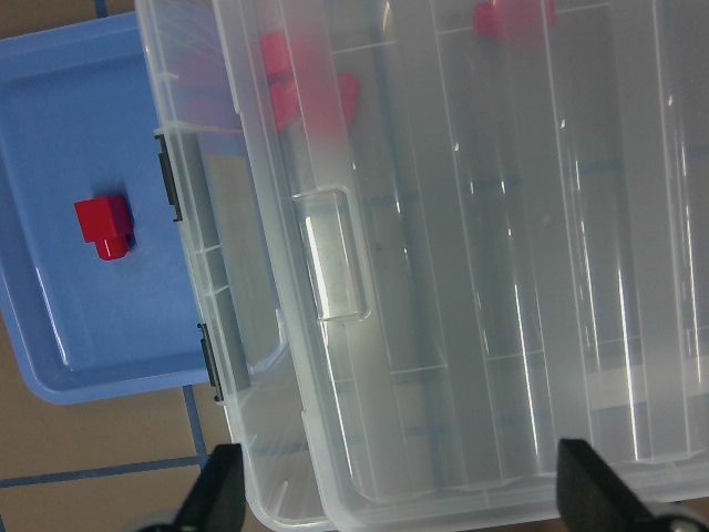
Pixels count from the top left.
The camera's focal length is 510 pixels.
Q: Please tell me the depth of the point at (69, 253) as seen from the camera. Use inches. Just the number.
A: 19.6
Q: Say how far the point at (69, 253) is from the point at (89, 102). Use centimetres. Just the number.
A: 14.4
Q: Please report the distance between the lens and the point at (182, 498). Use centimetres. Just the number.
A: 54.7
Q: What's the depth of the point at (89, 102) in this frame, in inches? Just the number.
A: 18.5
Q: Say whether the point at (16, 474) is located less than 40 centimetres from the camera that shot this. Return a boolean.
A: false
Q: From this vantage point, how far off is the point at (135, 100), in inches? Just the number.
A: 18.4
